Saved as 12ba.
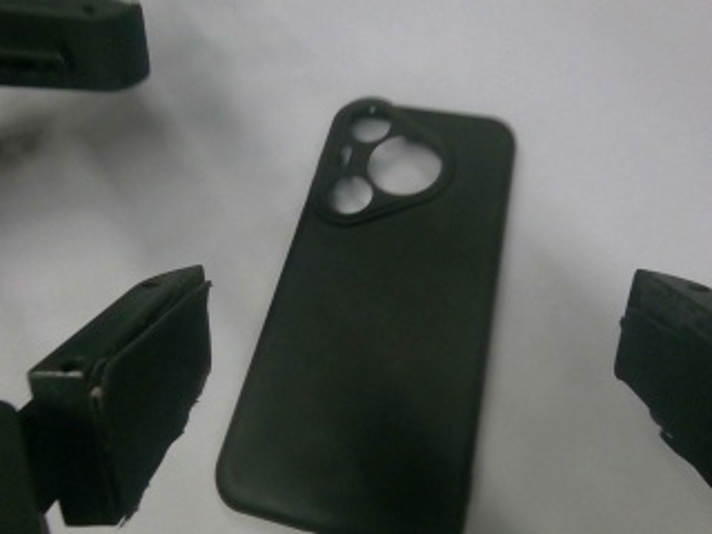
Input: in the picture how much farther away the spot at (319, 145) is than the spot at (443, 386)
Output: 6.3 centimetres
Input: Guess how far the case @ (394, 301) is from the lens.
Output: 16.7 centimetres
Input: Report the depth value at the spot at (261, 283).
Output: 18.8 centimetres
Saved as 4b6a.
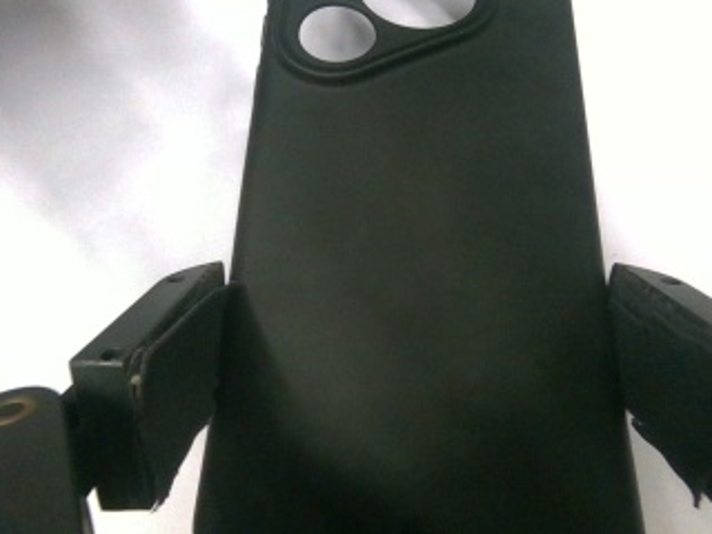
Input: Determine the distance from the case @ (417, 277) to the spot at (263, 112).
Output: 5.2 centimetres
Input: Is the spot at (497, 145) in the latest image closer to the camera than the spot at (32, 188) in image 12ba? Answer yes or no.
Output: yes
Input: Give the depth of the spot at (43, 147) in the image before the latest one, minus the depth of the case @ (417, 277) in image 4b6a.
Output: 13.8 centimetres
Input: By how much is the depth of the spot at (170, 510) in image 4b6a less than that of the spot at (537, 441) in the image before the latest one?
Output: 5.0 centimetres
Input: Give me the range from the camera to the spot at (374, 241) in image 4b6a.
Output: 9.7 centimetres
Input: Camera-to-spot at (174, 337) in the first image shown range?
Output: 7.7 centimetres
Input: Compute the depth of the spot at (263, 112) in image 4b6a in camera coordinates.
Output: 11.1 centimetres
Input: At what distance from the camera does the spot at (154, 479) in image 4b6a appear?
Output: 6.9 centimetres
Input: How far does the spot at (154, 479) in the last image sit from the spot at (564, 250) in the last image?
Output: 8.1 centimetres
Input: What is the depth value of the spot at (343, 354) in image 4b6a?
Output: 9.0 centimetres
